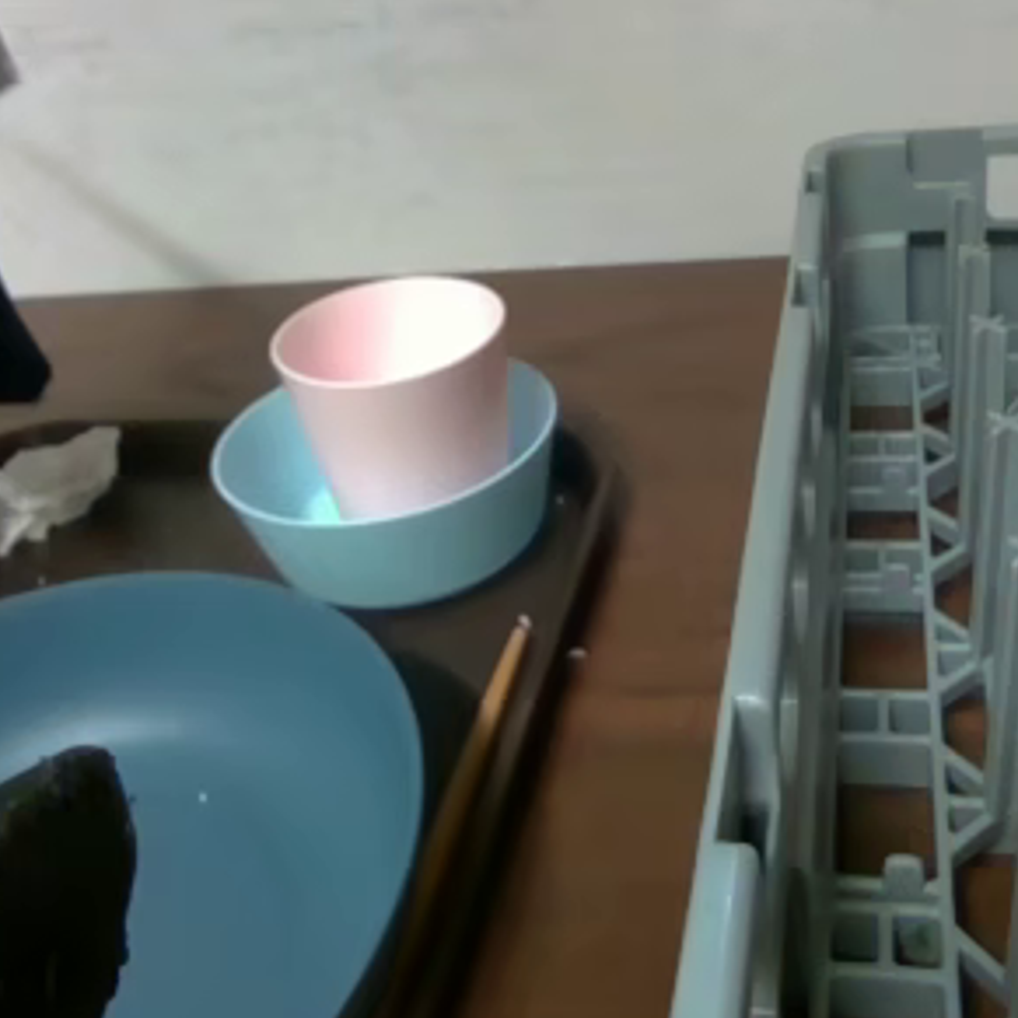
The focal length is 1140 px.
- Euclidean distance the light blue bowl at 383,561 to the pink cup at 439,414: 0.051 m
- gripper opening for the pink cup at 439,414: 0.067 m
